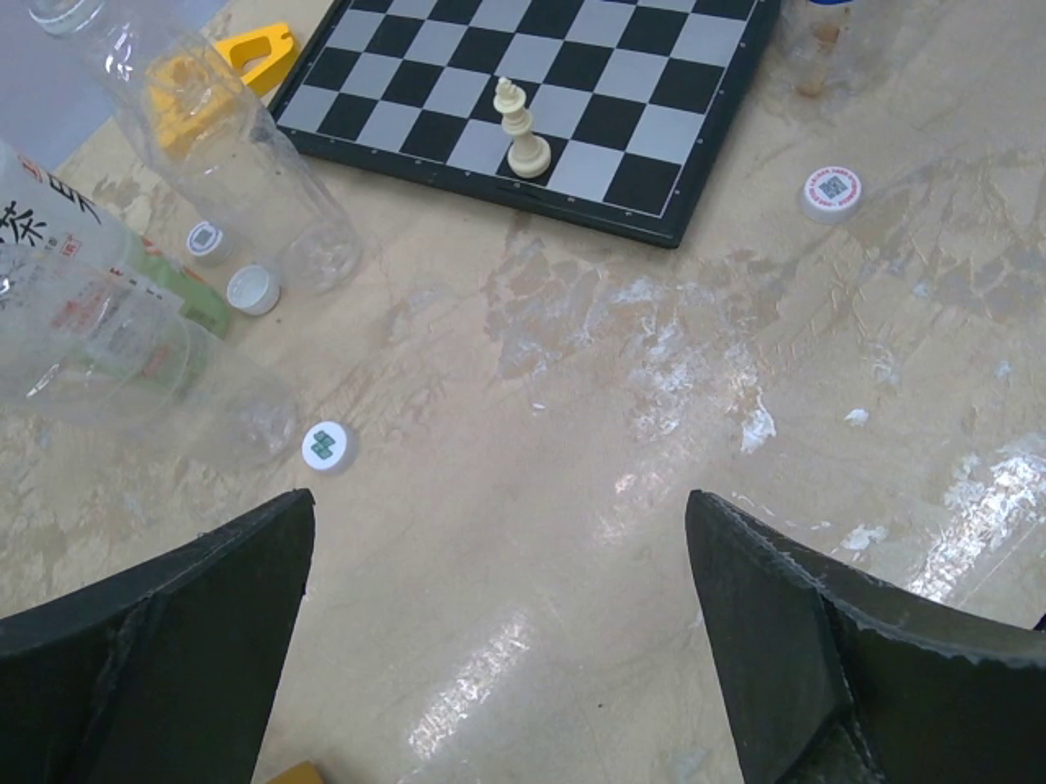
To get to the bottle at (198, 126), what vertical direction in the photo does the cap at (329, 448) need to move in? Up
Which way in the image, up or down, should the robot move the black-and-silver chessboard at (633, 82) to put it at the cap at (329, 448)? Down
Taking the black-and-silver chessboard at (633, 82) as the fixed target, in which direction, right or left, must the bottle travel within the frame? Right
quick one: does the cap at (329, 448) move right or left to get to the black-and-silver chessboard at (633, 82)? Right
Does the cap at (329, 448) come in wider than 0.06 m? Nope
